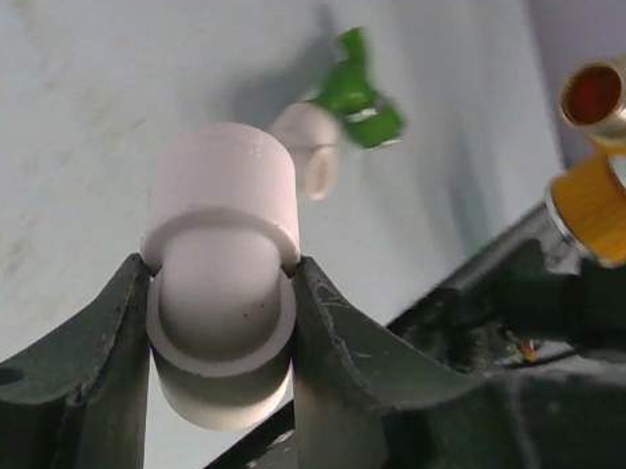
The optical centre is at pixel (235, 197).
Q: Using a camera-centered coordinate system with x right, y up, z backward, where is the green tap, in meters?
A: [0.081, 0.069, -0.403]
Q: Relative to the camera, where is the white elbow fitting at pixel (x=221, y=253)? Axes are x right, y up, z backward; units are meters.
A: [-0.003, -0.011, -0.120]
